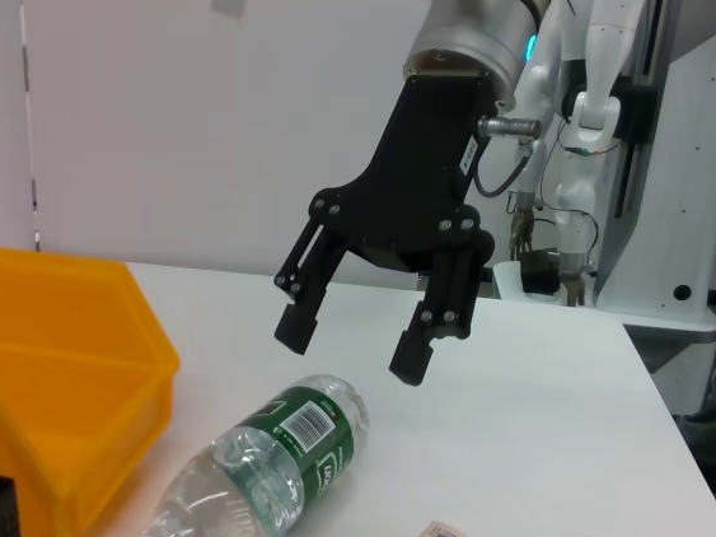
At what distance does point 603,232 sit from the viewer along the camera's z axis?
2059 millimetres

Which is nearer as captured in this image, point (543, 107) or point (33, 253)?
point (33, 253)

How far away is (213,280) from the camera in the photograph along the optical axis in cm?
76.5

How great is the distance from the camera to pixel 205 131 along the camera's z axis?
75.8cm

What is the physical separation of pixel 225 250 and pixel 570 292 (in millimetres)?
1294

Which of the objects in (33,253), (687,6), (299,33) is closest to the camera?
(33,253)

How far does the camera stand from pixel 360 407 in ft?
1.51

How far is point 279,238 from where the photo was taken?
78.8 cm

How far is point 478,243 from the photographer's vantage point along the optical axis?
1.200 ft

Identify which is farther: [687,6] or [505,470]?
[687,6]

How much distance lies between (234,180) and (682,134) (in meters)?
1.46

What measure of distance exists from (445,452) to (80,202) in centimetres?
48.1

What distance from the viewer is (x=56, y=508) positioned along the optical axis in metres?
0.35

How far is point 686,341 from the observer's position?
2.00m

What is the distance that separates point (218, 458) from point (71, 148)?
490mm

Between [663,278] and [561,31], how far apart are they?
684mm

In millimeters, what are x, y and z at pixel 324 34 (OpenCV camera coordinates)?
(-31, -217, 720)

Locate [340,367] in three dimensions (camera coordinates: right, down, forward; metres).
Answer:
(-0.014, 0.078, 0.611)

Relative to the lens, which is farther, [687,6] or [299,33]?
[687,6]

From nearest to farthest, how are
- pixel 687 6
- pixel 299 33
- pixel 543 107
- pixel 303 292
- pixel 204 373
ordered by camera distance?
pixel 303 292
pixel 204 373
pixel 299 33
pixel 687 6
pixel 543 107

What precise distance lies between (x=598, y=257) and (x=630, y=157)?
0.901 feet

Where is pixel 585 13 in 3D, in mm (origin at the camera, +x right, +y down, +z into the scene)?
(536, -602, 1830)

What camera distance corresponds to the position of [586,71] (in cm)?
177.8
